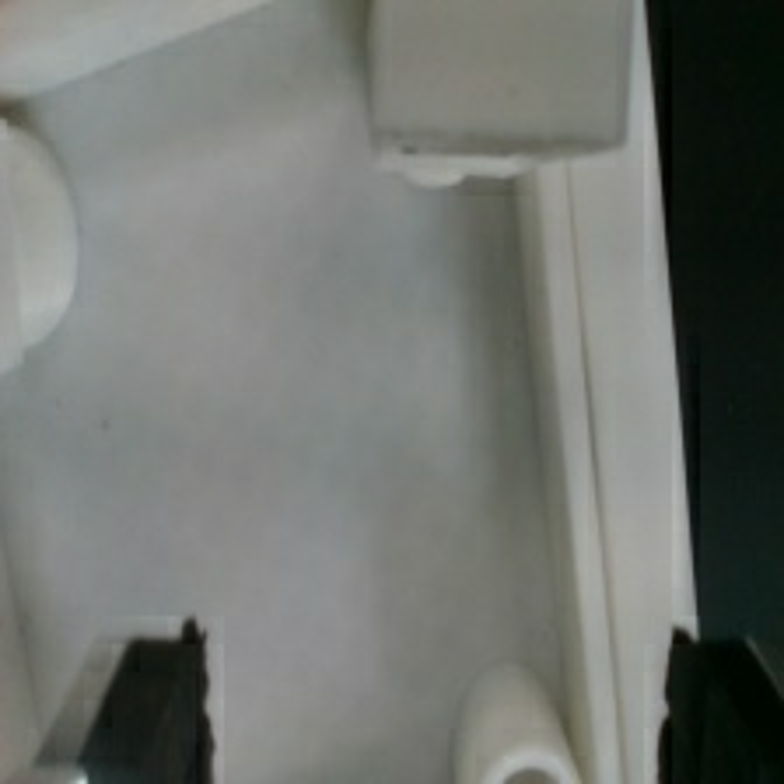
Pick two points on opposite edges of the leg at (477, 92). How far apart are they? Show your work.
Physical size ≈ 2.8 cm
Endpoints: (372, 92), (624, 92)
Apparent size = 624 - 372 = 252 px
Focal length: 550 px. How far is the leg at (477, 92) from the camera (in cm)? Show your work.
Distance from the camera = focal length × physical size / apparent size = 550 × 2.8 / 252 = 6.1 cm
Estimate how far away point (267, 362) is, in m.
0.16
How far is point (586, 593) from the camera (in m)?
0.14
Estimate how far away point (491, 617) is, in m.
0.17
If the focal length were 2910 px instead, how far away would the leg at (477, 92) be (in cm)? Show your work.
Distance from the camera = focal length × physical size / apparent size = 2910 × 2.8 / 252 = 32.3 cm
